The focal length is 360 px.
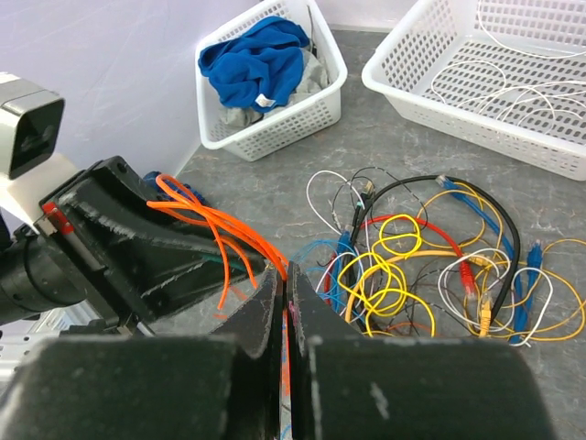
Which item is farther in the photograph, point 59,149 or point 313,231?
point 59,149

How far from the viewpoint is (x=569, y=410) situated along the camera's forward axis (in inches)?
13.56

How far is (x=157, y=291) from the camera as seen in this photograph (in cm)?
23.0

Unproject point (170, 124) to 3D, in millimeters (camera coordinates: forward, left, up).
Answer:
(791, 268, 214)

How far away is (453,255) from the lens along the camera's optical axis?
44.4cm

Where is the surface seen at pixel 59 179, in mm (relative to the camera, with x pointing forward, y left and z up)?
(219, 143, 26)

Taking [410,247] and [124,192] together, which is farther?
[410,247]

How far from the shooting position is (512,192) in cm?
46.2

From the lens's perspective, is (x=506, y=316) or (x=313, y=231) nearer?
(x=506, y=316)

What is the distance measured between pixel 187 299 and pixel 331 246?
1.061 feet

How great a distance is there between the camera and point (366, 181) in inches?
22.06

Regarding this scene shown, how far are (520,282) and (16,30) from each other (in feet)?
2.59

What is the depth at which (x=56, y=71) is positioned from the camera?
0.60 metres

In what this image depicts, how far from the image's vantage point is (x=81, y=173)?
0.23 m

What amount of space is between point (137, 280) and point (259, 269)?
0.08 meters

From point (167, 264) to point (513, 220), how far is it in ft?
1.38

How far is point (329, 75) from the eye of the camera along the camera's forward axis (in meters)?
0.62
